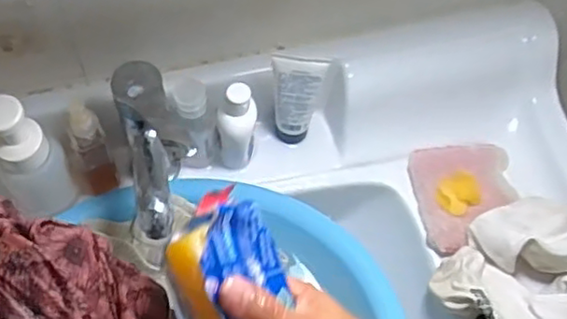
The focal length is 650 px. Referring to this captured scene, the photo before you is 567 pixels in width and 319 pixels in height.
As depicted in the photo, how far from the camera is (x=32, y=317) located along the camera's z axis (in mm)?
292

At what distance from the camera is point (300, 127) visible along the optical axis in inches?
26.19

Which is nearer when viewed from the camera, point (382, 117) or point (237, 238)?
point (237, 238)

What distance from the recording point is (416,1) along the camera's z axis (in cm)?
67.3

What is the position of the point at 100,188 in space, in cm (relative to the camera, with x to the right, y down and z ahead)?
(-18.7, 2.9, 64.2)

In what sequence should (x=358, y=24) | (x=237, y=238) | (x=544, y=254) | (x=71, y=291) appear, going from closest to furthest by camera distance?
(x=71, y=291)
(x=237, y=238)
(x=544, y=254)
(x=358, y=24)

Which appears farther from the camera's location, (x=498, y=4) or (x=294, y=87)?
(x=498, y=4)

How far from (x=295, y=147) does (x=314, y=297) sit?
33.0 cm

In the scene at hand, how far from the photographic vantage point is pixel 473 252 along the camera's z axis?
0.63m

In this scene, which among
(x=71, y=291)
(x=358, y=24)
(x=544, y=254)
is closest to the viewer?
(x=71, y=291)

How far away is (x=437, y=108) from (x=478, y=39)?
0.252 feet

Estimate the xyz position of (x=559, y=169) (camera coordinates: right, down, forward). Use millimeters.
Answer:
(265, 12, 682)

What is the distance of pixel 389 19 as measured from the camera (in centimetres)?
68.0

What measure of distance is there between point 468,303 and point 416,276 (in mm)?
81

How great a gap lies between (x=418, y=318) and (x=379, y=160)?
6.47 inches

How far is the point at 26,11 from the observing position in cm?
52.3

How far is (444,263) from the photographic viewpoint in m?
0.64

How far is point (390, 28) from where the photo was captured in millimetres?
685

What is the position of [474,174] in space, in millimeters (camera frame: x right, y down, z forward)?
(189, 16, 691)

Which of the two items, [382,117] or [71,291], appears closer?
[71,291]

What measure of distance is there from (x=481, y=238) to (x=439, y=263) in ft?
0.15

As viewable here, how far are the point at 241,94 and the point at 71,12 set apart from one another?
0.17 m

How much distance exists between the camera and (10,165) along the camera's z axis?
54.3 centimetres
